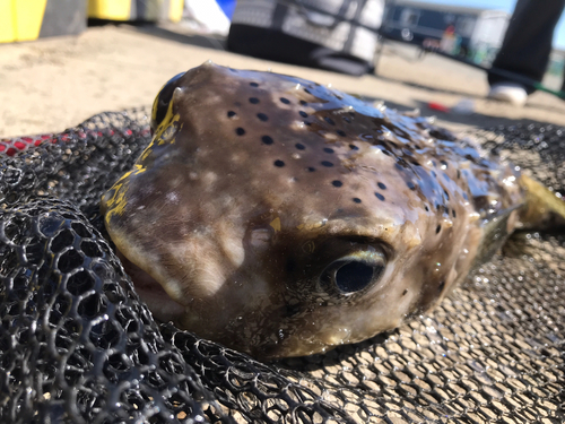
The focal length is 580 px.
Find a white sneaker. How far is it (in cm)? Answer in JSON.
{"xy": [509, 93], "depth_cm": 208.0}
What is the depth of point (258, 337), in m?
0.441
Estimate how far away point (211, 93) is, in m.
0.483
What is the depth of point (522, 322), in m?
0.636
